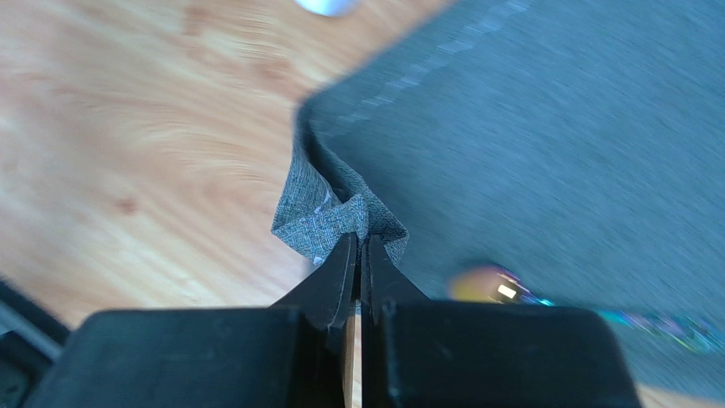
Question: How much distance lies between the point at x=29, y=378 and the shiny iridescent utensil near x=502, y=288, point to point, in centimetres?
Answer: approx. 40.0 cm

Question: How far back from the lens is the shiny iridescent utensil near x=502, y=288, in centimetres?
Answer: approx. 25.2 cm

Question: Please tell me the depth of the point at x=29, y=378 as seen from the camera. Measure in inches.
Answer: approx. 12.4 in

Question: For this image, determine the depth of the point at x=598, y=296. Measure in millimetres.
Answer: approx. 238 mm

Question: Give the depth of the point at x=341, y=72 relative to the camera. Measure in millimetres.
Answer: approx. 285 mm

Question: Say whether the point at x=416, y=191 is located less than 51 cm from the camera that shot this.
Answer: yes

